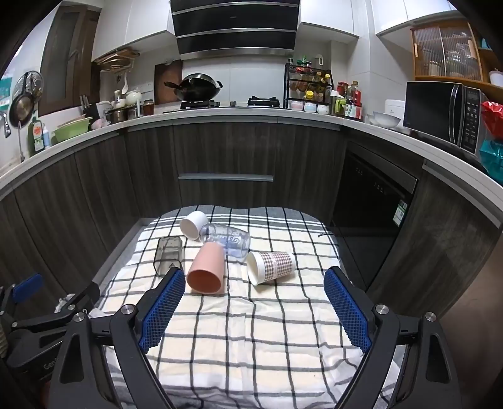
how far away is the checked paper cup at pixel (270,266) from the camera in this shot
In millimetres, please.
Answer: 385 millimeters
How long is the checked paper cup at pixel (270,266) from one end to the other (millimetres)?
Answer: 108 millimeters
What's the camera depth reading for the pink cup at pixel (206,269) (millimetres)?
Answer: 349 millimeters
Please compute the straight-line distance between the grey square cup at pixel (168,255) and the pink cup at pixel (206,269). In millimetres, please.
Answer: 174 millimeters
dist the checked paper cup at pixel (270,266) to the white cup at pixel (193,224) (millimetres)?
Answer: 241 millimeters
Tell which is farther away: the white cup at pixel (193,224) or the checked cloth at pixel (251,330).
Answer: the white cup
